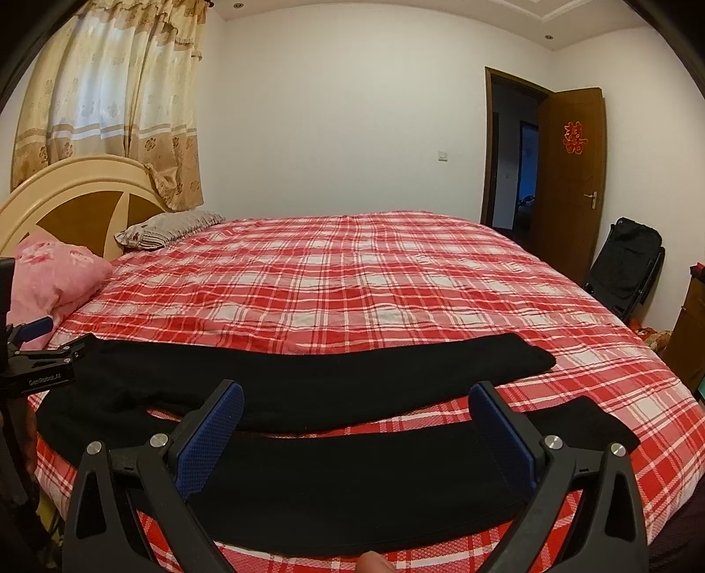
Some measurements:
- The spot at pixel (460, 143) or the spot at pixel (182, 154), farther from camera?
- The spot at pixel (460, 143).
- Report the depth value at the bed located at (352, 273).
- 70 centimetres.
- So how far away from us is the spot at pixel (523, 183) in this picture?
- 356 centimetres.
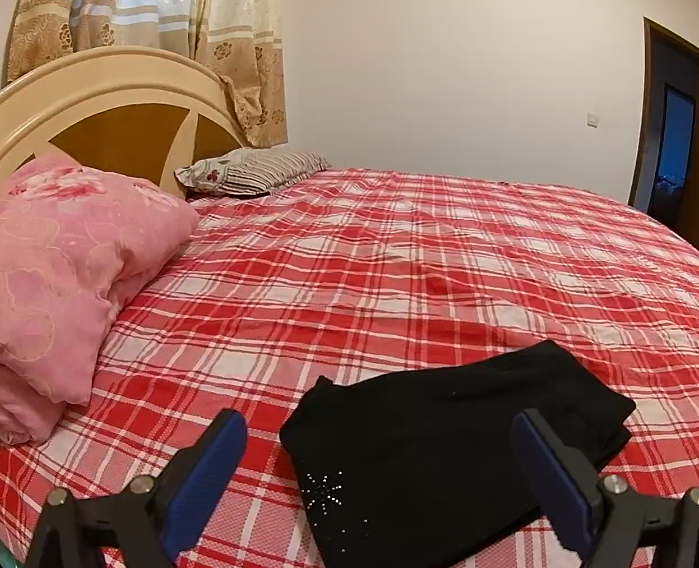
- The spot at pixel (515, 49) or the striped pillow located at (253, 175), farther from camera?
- The spot at pixel (515, 49).
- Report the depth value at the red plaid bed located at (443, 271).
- 56 centimetres.
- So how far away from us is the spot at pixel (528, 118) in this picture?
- 186 centimetres.
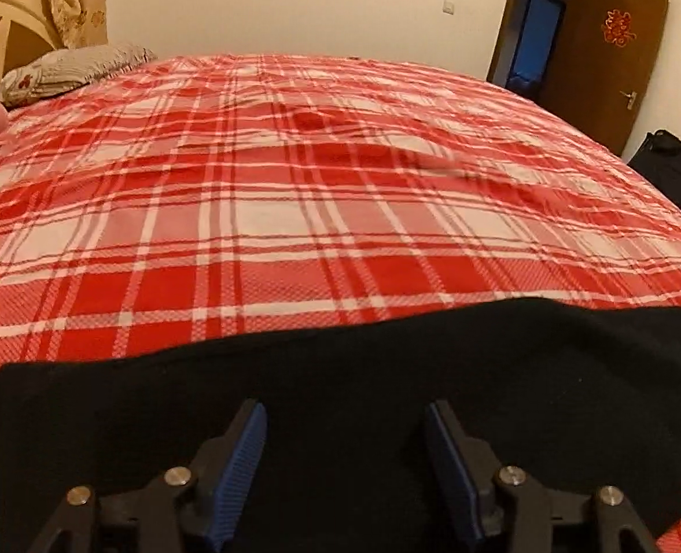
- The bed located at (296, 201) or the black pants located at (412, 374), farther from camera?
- The bed.
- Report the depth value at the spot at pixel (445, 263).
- 21 centimetres.
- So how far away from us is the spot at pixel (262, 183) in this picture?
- 26 centimetres.
